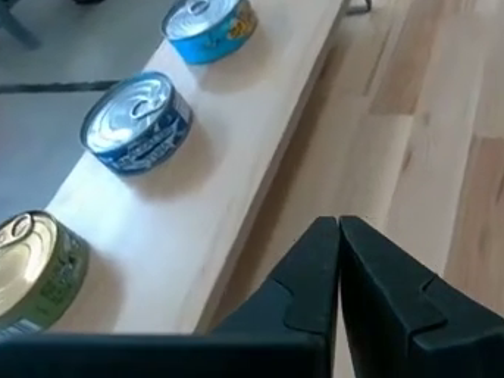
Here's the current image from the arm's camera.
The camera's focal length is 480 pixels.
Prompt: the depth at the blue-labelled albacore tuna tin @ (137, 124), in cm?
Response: 36.1 cm

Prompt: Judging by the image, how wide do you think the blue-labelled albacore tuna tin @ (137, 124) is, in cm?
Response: 7.8 cm

